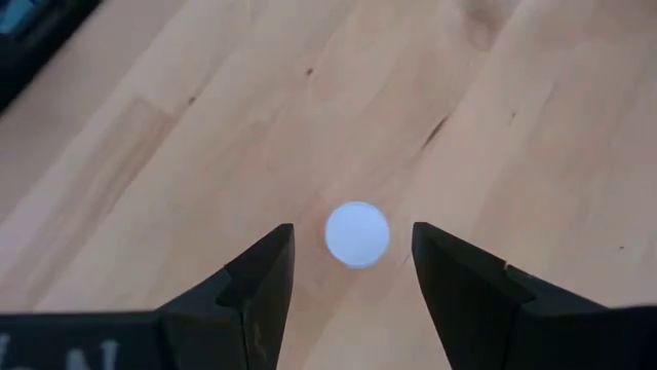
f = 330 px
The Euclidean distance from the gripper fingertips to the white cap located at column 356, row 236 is 0.027 m.
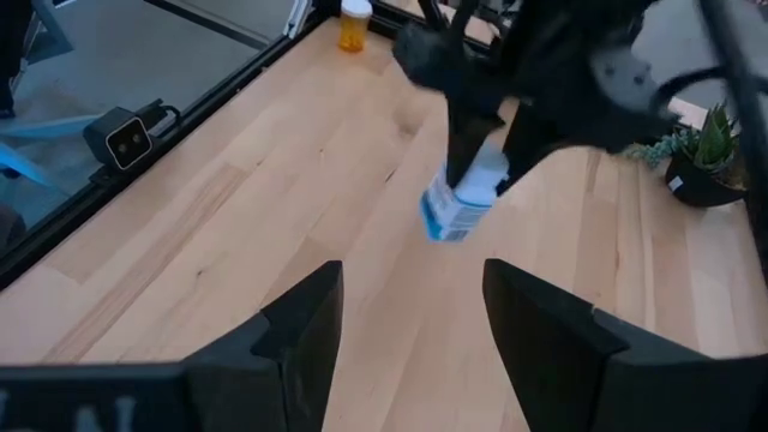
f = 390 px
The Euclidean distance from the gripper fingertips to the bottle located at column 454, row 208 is 0.200 m.
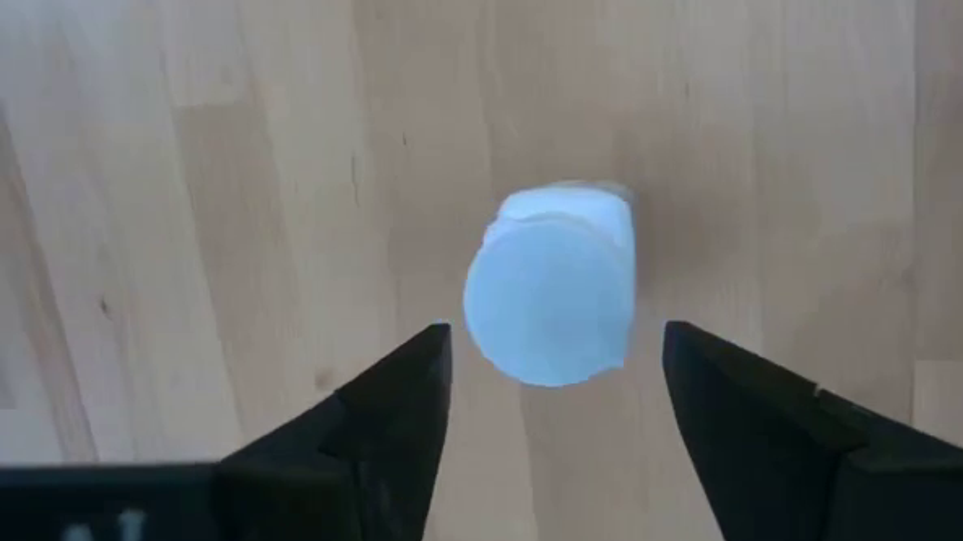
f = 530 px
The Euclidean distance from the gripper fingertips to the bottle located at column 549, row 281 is 0.015 m.
